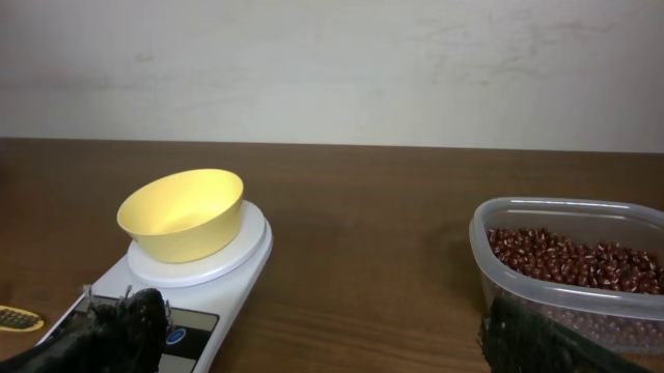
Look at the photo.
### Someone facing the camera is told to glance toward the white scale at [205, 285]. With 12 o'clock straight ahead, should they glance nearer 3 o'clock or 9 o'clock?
3 o'clock

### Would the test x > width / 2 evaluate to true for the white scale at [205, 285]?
no

